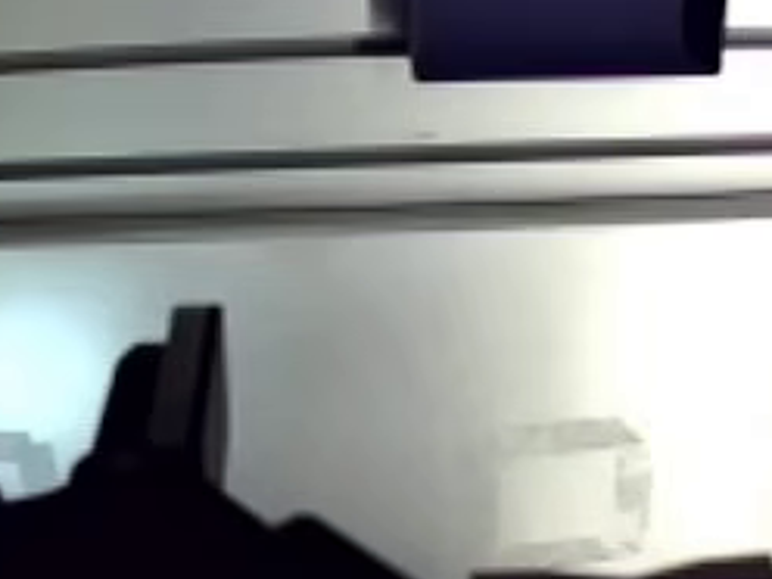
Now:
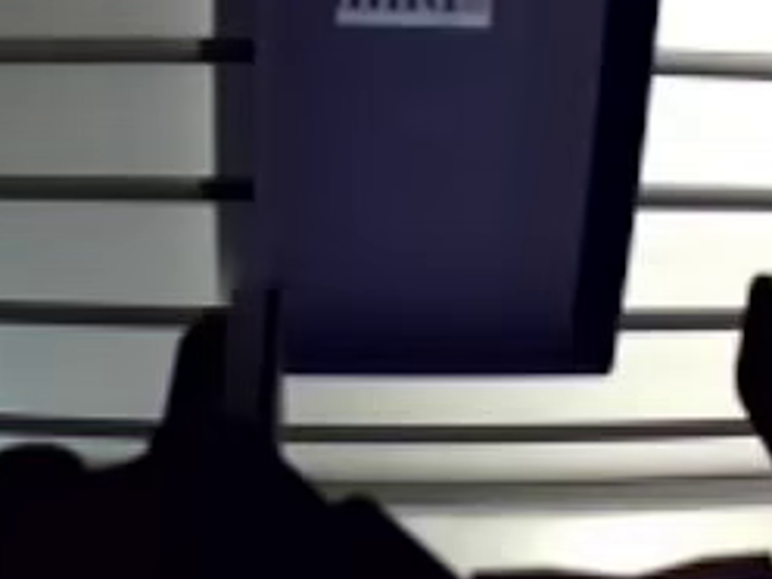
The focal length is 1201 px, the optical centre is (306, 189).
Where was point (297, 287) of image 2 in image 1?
[439, 11]
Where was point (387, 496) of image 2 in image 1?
[525, 215]
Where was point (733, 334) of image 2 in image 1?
out of view
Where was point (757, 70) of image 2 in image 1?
out of view
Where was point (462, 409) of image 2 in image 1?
[589, 126]
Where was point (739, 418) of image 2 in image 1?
out of view
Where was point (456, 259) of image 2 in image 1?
out of view
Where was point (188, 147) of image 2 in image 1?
out of view
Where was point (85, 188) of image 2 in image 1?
out of view
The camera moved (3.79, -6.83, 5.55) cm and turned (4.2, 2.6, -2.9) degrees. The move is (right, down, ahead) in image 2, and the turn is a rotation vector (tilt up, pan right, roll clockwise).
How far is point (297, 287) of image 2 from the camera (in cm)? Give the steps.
In image 1: (439, 11)
Lens distortion: small
With the camera's turn undone = (439, 11) rotated by (-4.2, -2.6, 2.9) degrees = (390, 106)
Shift in y = 106 − 287 = -181 px
Pixels from centre = 106 − 189 = -83 px
Depth = (focal length × move down − pixels from centre × move ahead) ÷ shift = (1201 × (-6.83) − (-83) × 5.55) ÷ (-181) = (-8202.83 − (-460.65)) ÷ (-181) = -7742.18 ÷ (-181) = 42.8 cm
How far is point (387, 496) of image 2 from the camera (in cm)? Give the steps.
In image 1: (525, 215)
Lens distortion: too large to triangulate
Depth by eye ≈ 46.4 cm
